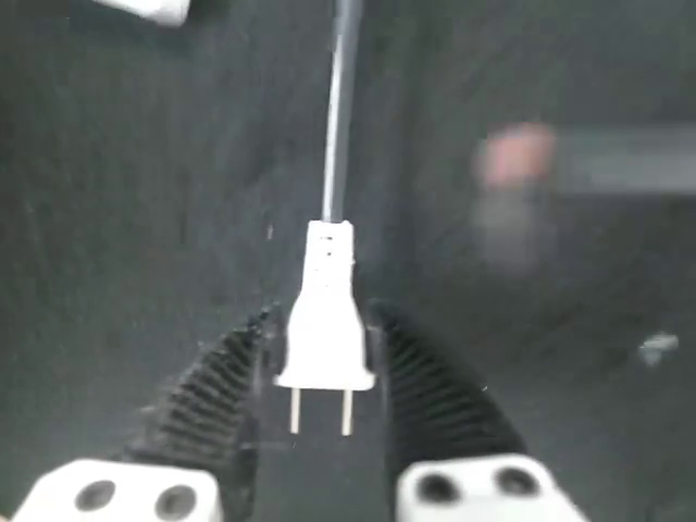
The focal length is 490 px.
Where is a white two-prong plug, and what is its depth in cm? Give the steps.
Position in the image: (324, 359)
Edges: (289, 320), (365, 336)
Size in pixels = sqrt((365 - 289)^2 + (336 - 320)^2) = 78 px
Physical size: about 1.9 cm
Distance from the camera = focal length * physical size / size in pixels = 490 * 1.9 / 78 = 11.9 cm
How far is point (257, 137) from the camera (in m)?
0.14
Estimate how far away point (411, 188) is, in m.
0.14
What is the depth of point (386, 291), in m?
0.15
